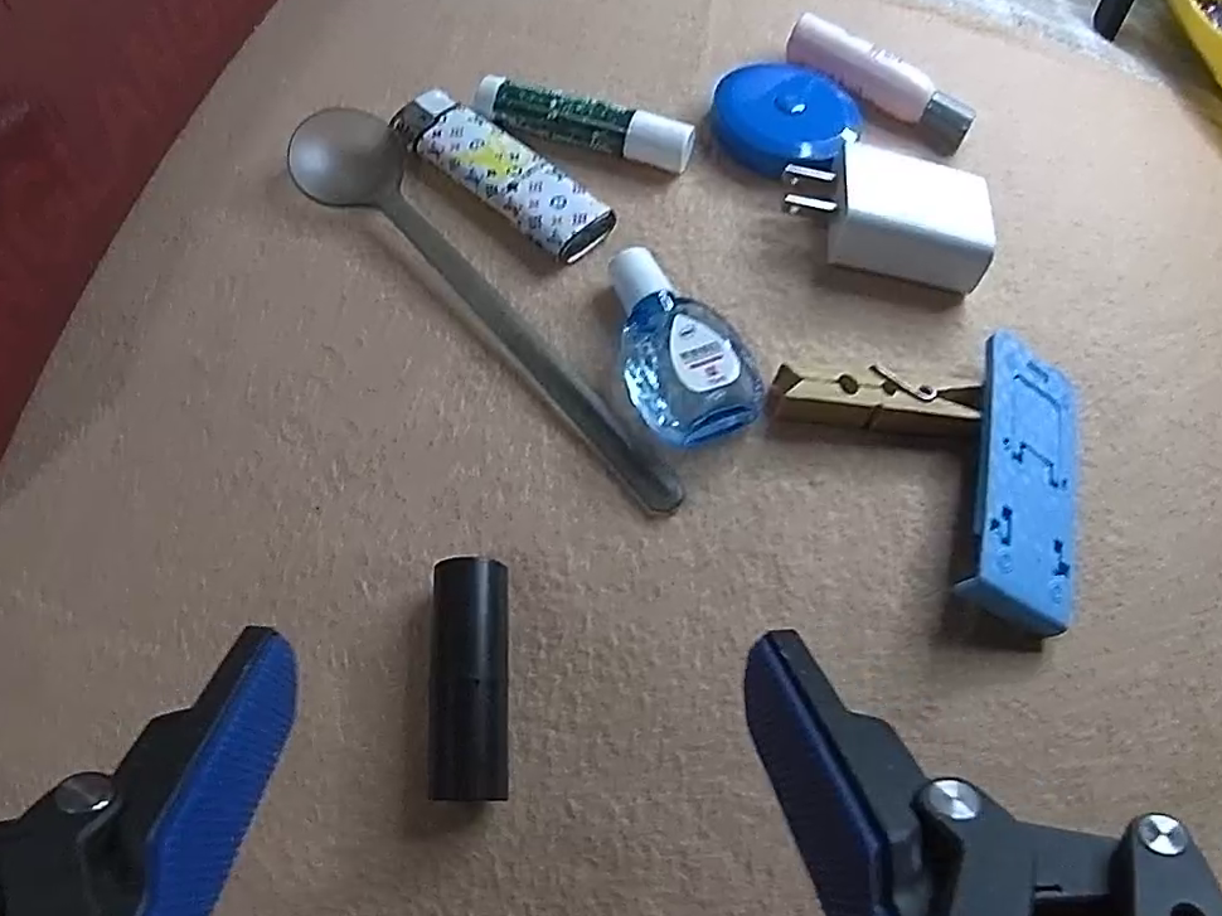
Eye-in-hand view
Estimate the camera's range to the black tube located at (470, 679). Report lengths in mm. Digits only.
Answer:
155
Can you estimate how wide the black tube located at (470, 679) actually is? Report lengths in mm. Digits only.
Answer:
17
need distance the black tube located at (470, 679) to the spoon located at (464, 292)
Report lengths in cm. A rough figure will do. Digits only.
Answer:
10
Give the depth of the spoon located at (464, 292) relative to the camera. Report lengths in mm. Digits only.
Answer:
209
